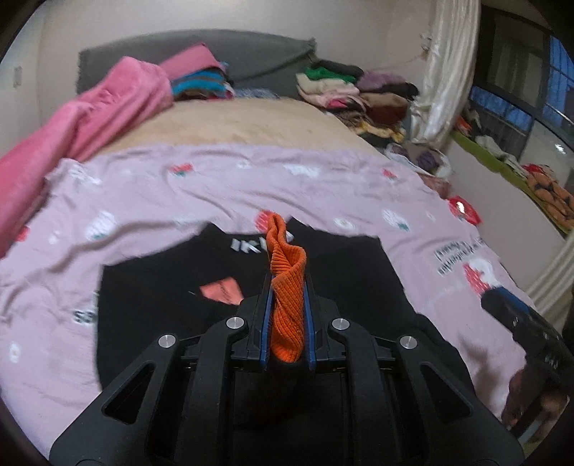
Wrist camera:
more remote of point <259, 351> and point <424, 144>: point <424, 144>
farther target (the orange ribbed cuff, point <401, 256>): point <401, 256>
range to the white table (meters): white table not visible
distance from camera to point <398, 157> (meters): 1.395
